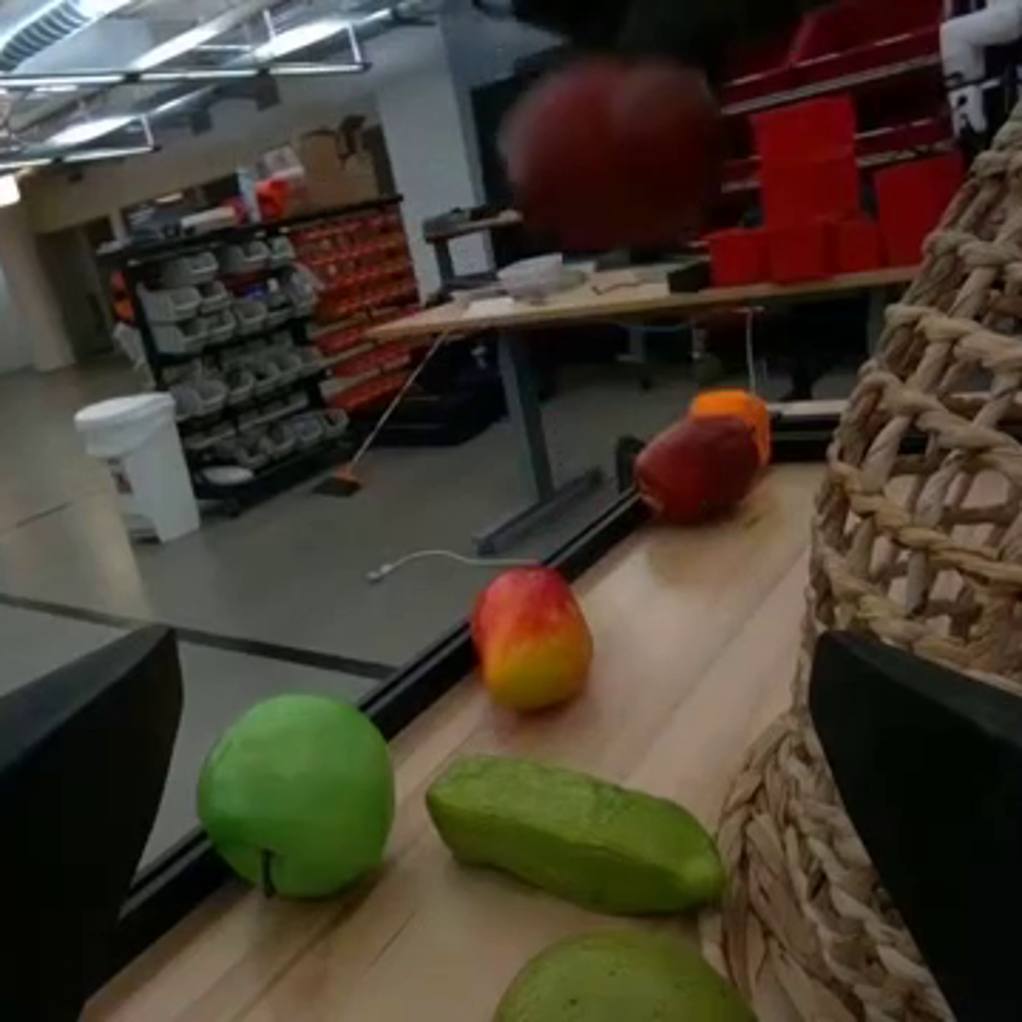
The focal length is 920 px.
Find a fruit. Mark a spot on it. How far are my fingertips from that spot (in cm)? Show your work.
Where the fingertips would meet: at (518, 679), depth ≈ 11.0 cm
Fruit: at (296, 779), depth ≈ 36.4 cm
Ahead = object depth - fingertip depth = 36.4 - 11.0 = 25.4 cm
Right of the fingertips ≈ -6.4 cm
Down from the fingertips ≈ 8.4 cm
Straight-line distance = sqrt(ahead^2 + right^2 + down^2) = sqrt(25.4^2 + (-6.4)^2 + 8.4^2) = 27.5 cm
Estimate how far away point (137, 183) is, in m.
5.58
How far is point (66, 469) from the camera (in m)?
4.98
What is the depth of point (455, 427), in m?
4.44
